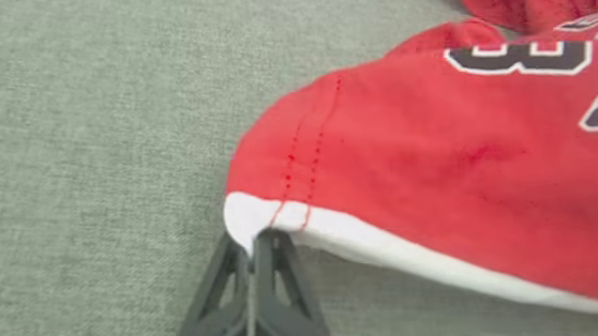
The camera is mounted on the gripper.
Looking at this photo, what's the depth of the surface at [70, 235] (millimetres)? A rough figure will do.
about 133 mm
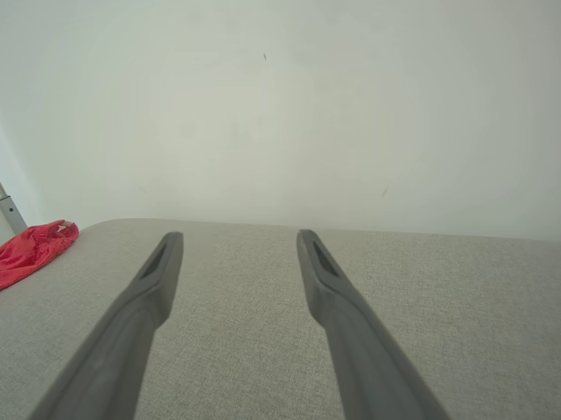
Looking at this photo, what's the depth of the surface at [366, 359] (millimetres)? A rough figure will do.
about 64 mm
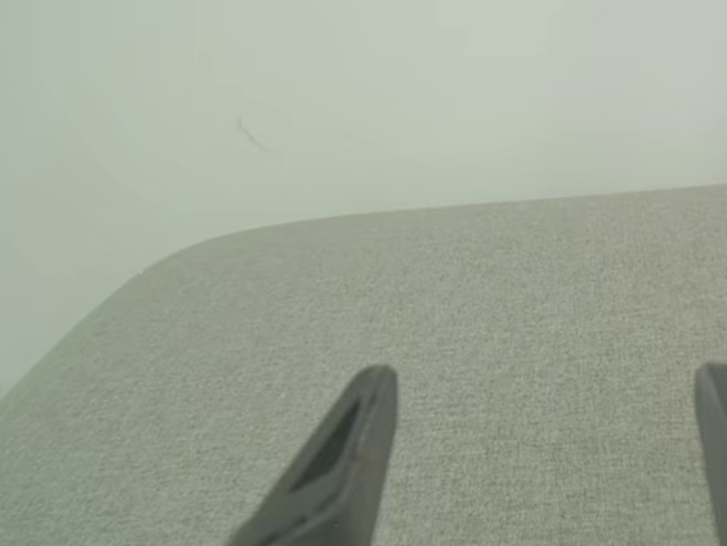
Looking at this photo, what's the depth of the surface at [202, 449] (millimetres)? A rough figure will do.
about 327 mm
